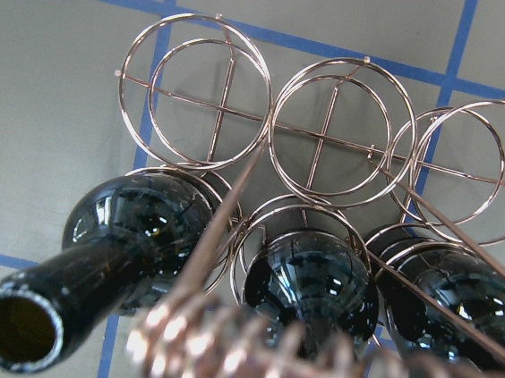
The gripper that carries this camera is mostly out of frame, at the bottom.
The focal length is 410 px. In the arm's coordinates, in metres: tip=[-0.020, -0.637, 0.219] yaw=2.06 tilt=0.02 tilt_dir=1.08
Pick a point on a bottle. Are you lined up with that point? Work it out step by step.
Bottle: at (132, 232)
Where the gripper would land: (319, 367)
Gap right in the picture ~ -0.076 m
Gap up in the picture ~ 0.052 m
Picture right, in the arm's axes = (cos(yaw), sin(yaw)) = (cos(2.06), sin(2.06)) = (-0.470, 0.883)
Picture up, in the arm's axes = (-sin(yaw), cos(yaw)) = (-0.883, -0.470)
Move = gap right * picture right + gap up * picture up = -0.076 * (-0.470, 0.883) + 0.052 * (-0.883, -0.470) = (-0.010, -0.092) m
New position = tip + move = (-0.020, -0.637) + (-0.010, -0.092) = (-0.030, -0.729) m
Distance to move = sqrt((-0.010)**2 + (-0.092)**2) = 0.093 m
Lined up (within 0.02 m)? 0.093 >= 0.02, so no
